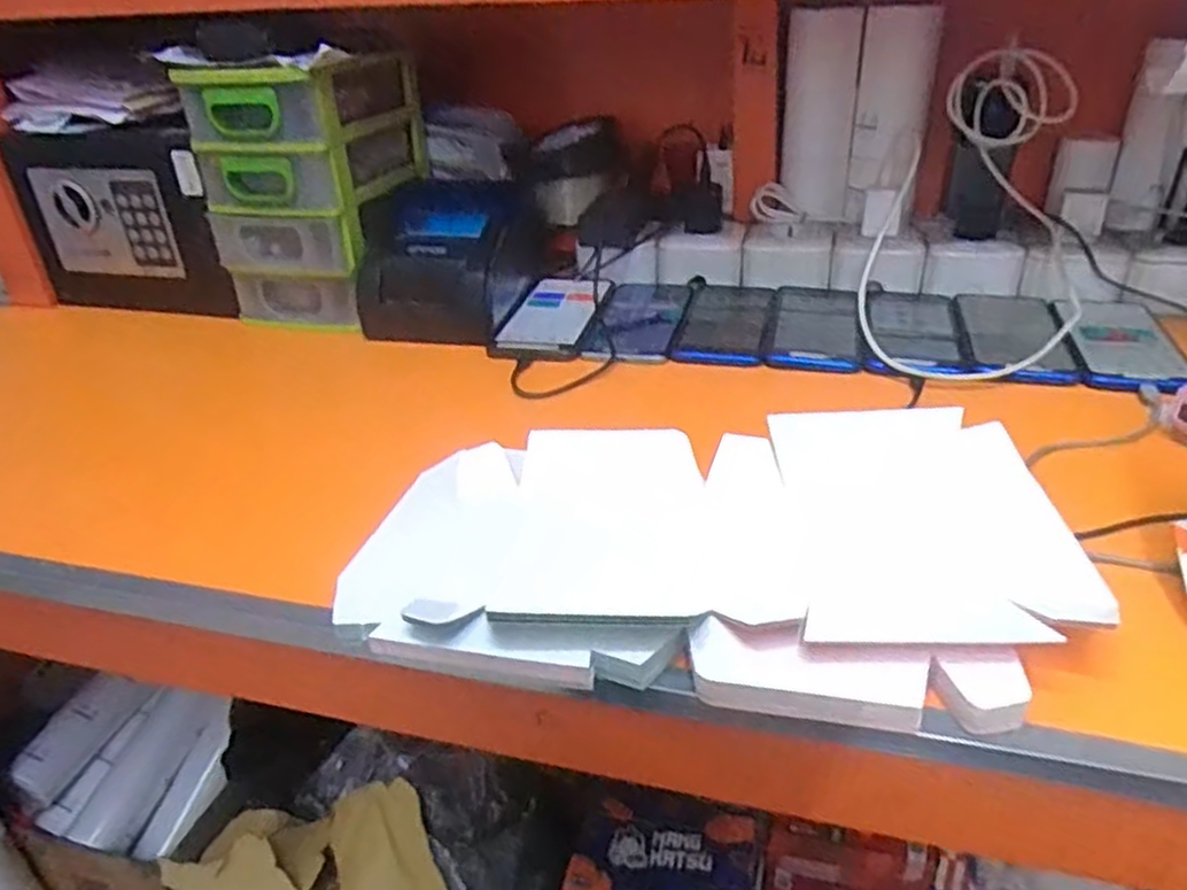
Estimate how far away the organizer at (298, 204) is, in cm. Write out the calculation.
Edge pixels: (329, 48), (329, 327)
Physical size across the line of sight ≈ 26.2 cm
Size in pixels = 327 - 48 = 279 px
Focal length ≈ 840 px
Distance = focal length · physical size / size in pixels = 840 · 26.2 / 279 = 78.9 cm
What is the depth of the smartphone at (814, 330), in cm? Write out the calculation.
Edge pixels: (764, 353), (863, 353)
Physical size across the line of sight ≈ 8.4 cm
Size in pixels = 863 - 764 = 99 px
Distance = focal length · physical size / size in pixels = 840 · 8.4 / 99 = 71.3 cm
